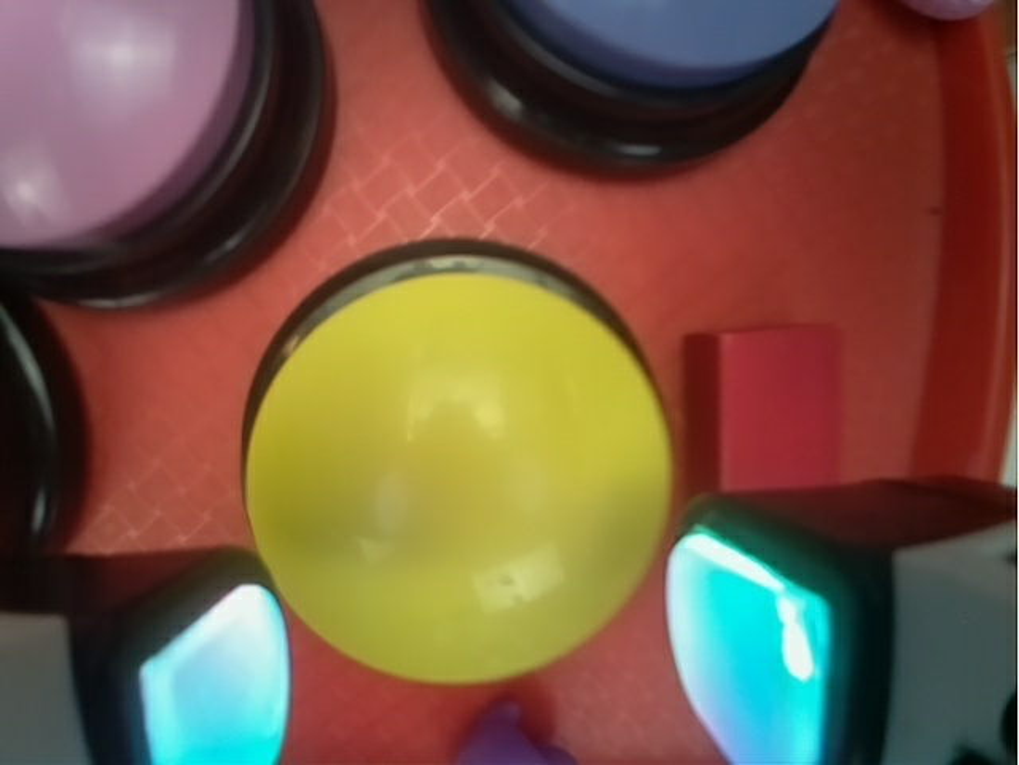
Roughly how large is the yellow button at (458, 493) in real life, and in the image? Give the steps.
Actual span ≈ 7.9 cm
Edges: (458, 241), (458, 682)
Span in pixels = 682 − 241 = 441 px
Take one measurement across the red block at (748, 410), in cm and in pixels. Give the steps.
Actual span ≈ 3.2 cm
Edges: (685, 410), (839, 410)
Span in pixels = 839 − 685 = 154 px
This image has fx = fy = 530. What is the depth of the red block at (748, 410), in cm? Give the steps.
Distance from the camera = focal length × actual span ÷ span in pixels = 530 × 3.2 ÷ 154 = 11.0 cm
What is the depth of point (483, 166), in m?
0.11
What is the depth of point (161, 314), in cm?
11.0
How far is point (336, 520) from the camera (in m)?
0.08
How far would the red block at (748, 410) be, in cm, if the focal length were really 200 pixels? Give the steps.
Distance from the camera = focal length × actual span ÷ span in pixels = 200 × 3.2 ÷ 154 = 4.2 cm
